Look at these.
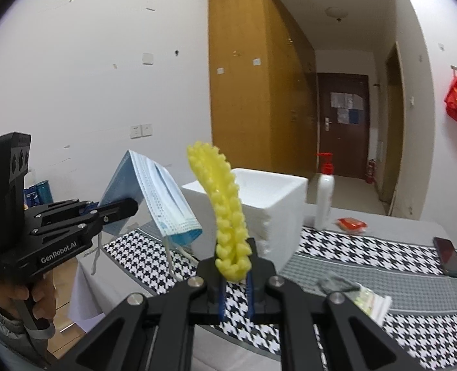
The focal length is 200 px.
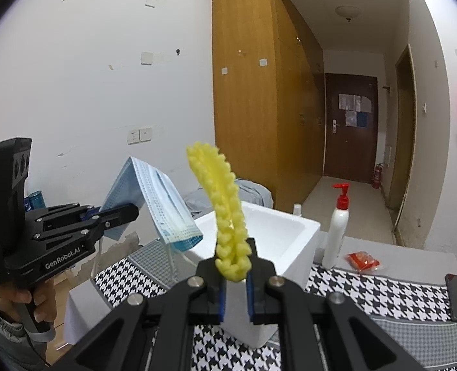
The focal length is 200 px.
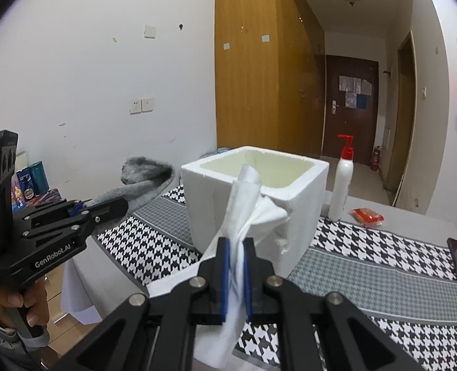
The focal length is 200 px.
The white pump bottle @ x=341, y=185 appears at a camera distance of 1.2 ft.
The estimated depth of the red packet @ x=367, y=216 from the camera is 1.3 ft.
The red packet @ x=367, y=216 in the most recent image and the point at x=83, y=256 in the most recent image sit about 2.1 ft from each other.
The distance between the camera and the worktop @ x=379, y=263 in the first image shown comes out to 1.0 ft.
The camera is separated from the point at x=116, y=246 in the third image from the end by 1.5 ft.
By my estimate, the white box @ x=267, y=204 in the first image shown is 0.8 ft from the camera.
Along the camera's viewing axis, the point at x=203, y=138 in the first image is 5.7 ft out.
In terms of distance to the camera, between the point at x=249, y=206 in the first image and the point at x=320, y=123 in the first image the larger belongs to the point at x=320, y=123 in the first image.
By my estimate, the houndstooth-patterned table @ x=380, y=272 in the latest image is 0.8 ft from the camera.
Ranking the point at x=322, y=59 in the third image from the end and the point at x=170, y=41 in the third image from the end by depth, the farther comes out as the point at x=322, y=59 in the third image from the end.
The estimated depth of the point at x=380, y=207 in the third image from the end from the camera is 6.8 ft.
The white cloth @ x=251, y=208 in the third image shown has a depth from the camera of 0.4 ft.
